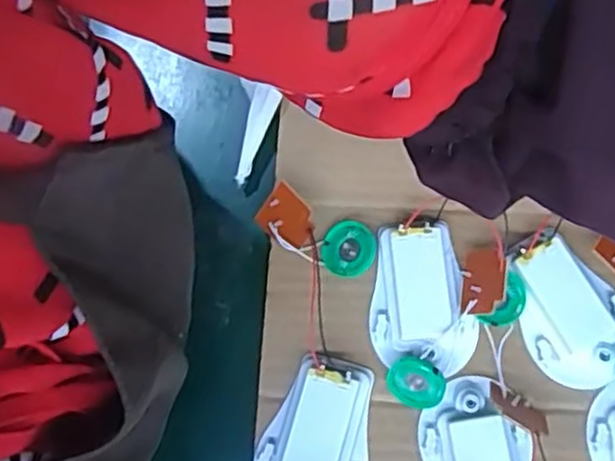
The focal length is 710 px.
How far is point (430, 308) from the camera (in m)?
0.344
